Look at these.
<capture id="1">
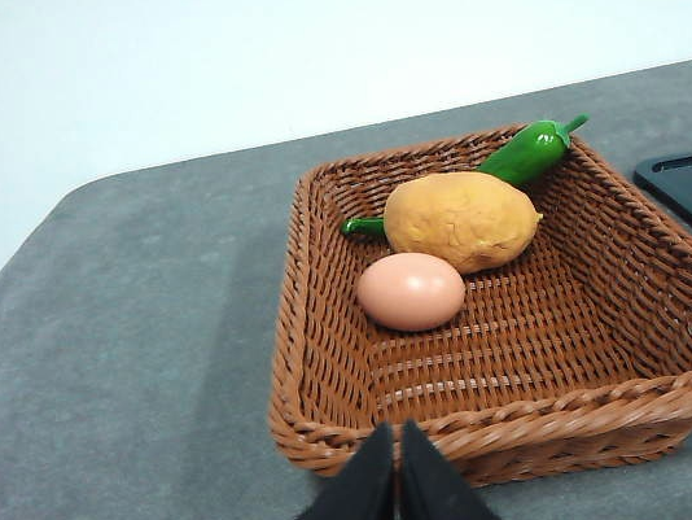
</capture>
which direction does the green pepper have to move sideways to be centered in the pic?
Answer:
left
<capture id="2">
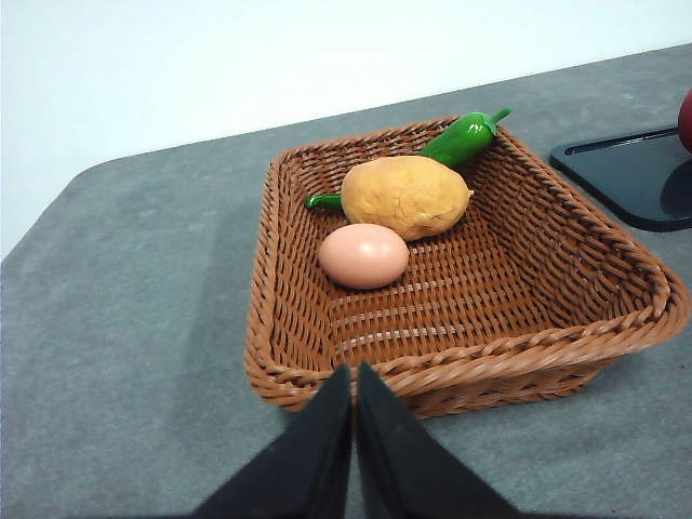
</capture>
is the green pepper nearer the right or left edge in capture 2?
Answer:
right
